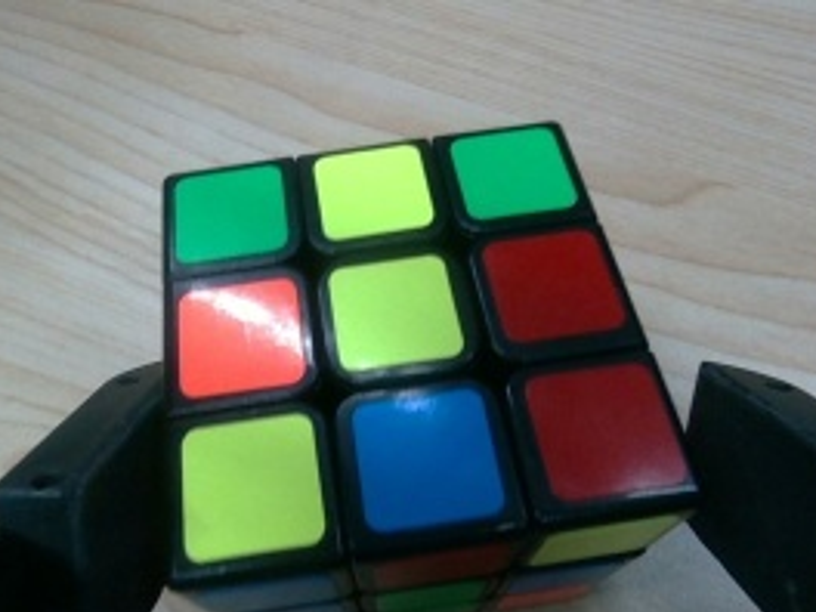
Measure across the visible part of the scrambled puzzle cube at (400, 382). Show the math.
True size: about 5.1 cm
Endpoints: (170, 413), (648, 350)
Size in pixels = sqrt((648 - 170)^2 + (413 - 350)^2) = 482 px
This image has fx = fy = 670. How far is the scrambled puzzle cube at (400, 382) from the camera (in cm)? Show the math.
Distance from the camera = focal length * true size / size in pixels = 670 * 5.1 / 482 = 7.1 cm
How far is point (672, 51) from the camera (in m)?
0.181
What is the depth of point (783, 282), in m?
0.146
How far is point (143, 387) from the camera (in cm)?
8.1
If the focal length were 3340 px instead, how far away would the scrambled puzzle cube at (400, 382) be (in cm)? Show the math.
Distance from the camera = focal length * true size / size in pixels = 3340 * 5.1 / 482 = 35.3 cm
